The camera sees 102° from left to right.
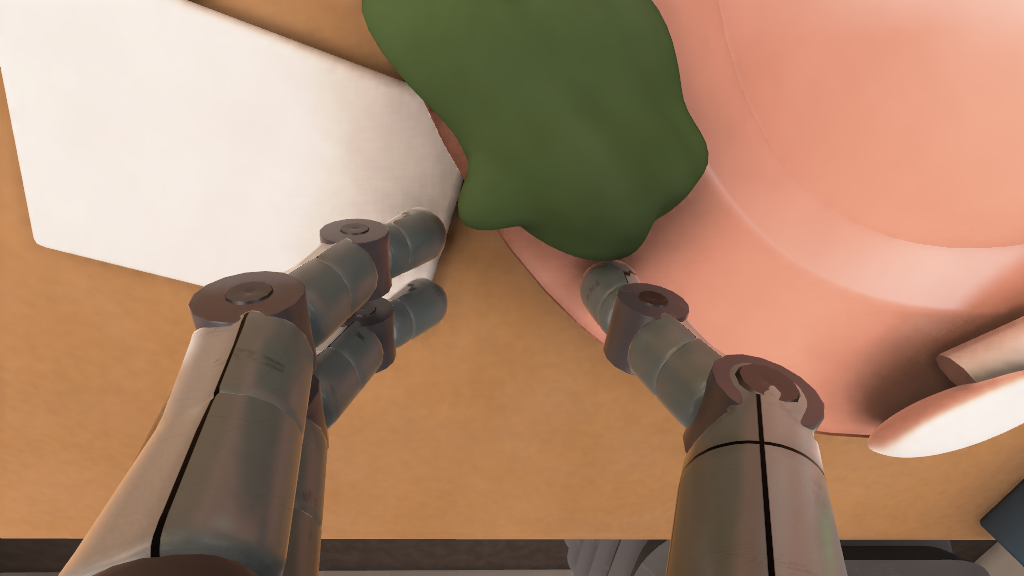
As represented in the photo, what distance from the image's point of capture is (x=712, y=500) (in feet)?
0.199

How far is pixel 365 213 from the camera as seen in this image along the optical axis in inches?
5.54

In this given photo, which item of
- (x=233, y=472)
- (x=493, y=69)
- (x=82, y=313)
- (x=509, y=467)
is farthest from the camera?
(x=509, y=467)

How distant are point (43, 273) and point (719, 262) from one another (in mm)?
241

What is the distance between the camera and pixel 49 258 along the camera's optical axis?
150 mm

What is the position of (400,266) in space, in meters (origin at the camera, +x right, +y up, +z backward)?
(-0.029, 0.006, -0.110)

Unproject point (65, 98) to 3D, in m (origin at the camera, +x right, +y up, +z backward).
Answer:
(-0.127, 0.054, -0.119)

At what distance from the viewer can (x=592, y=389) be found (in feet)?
0.640

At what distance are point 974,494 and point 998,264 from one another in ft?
0.614

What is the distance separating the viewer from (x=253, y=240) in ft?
0.470

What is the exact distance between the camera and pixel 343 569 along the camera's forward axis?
154.0 centimetres

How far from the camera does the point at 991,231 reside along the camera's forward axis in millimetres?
159

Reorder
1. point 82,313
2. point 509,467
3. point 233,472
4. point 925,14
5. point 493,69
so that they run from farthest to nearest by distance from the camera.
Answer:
point 509,467 → point 82,313 → point 925,14 → point 493,69 → point 233,472

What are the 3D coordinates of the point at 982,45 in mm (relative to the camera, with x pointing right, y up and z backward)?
(143, 74, -128)

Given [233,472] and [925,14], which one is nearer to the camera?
[233,472]

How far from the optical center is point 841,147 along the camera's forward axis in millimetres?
141

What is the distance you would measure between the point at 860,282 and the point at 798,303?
2.5 centimetres

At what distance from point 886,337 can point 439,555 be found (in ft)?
5.625

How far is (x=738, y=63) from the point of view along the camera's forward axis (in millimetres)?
126

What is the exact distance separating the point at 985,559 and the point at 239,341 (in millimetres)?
2836

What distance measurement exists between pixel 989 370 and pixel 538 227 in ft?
0.583

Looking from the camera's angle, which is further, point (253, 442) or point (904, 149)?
point (904, 149)

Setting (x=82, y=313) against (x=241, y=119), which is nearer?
(x=241, y=119)
